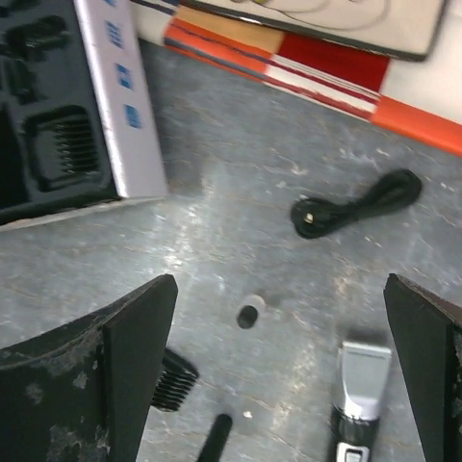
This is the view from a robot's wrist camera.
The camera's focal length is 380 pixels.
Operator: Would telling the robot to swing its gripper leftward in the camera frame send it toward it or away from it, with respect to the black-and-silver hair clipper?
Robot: Away from it.
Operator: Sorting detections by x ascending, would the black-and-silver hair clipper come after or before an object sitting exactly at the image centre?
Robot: After.
